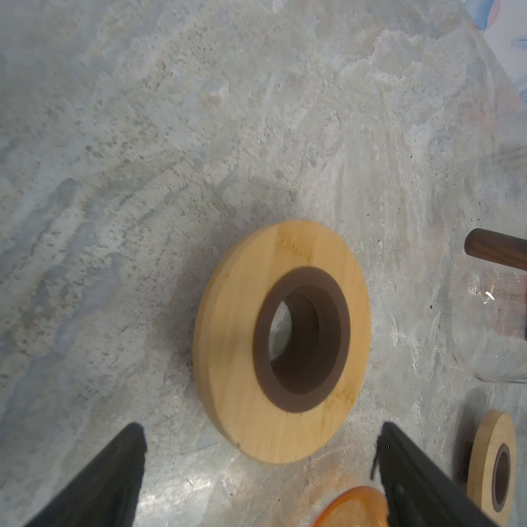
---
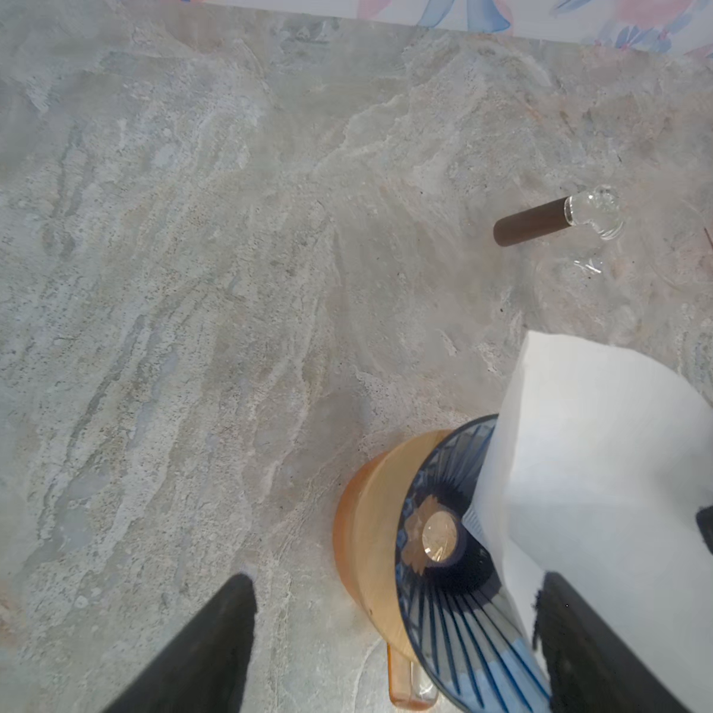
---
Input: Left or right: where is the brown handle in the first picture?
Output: Right
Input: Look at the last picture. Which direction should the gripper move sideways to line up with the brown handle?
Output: Right
